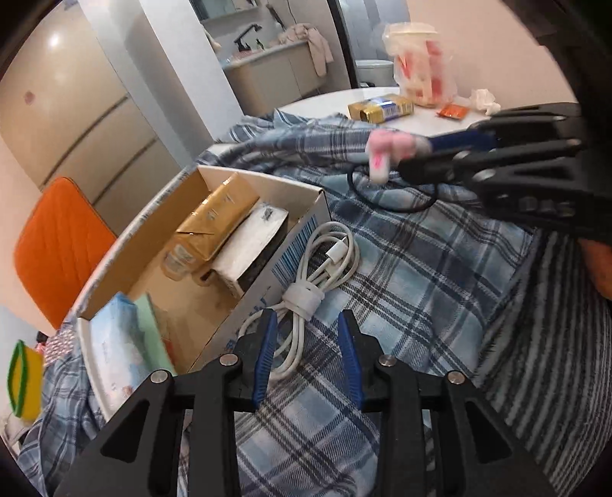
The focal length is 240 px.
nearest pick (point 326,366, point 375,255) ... point 326,366
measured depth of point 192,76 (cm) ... 77.6
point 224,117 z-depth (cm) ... 102.5
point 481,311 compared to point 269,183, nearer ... point 481,311
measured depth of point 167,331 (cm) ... 17.1
